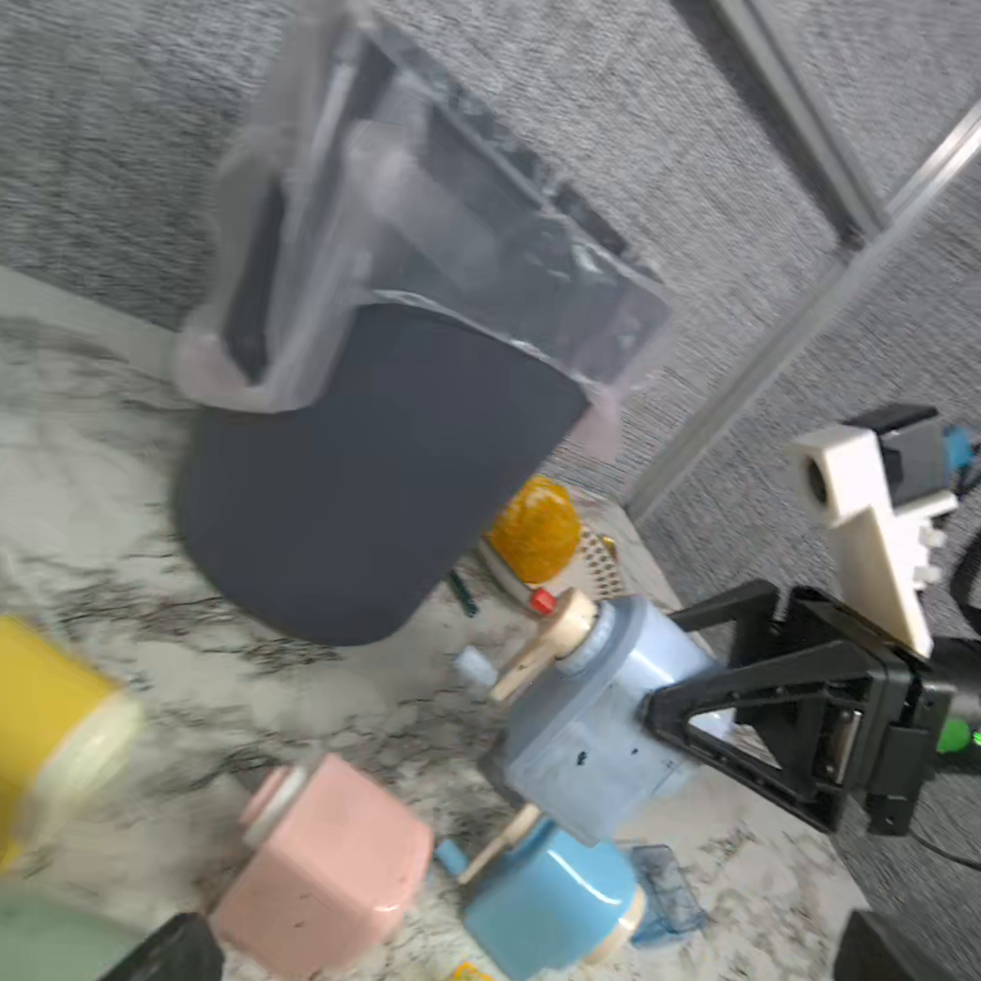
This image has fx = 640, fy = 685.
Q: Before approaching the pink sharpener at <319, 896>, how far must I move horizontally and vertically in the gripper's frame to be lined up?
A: 7.5 cm to the left; 12.3 cm down
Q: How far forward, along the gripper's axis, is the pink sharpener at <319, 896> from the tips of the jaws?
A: 10.5 cm
